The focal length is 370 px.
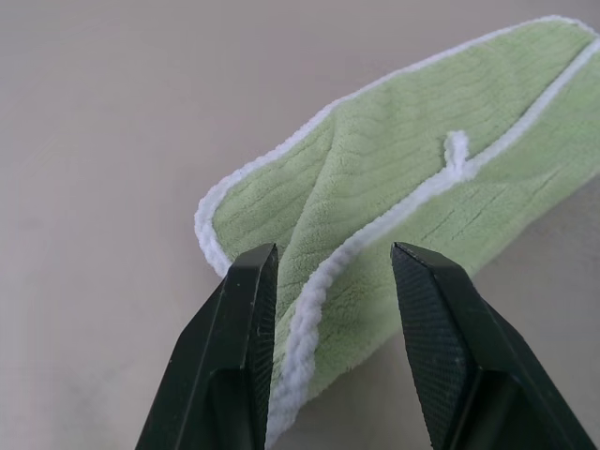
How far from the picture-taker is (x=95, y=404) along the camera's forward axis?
0.136 m

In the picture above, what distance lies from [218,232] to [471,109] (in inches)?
5.80

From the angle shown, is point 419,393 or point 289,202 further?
point 289,202

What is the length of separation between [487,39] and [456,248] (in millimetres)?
151

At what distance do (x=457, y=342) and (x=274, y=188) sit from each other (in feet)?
0.343

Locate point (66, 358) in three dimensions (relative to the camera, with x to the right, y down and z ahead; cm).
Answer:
(-9.2, 5.2, 14.3)

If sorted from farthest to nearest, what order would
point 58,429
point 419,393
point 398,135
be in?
point 398,135 → point 58,429 → point 419,393

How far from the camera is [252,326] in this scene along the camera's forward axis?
6.7 cm

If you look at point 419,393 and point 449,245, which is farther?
point 449,245

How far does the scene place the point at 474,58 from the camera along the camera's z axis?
20.5cm

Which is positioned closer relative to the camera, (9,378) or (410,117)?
(9,378)

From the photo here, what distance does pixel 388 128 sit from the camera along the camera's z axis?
17.7 centimetres

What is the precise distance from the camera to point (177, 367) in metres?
0.062

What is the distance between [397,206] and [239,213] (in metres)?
0.066

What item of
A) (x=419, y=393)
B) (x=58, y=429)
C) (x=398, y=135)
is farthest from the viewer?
(x=398, y=135)

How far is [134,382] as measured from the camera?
142 mm

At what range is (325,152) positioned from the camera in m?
0.158

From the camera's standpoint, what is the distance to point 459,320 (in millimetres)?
65

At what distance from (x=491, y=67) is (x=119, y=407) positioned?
0.805ft

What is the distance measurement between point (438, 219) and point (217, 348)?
0.119 metres

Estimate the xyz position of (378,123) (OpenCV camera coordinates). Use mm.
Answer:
(37, -49, 175)

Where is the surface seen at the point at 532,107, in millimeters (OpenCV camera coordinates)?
(124, -64, 194)

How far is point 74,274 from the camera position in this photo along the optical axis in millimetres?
160
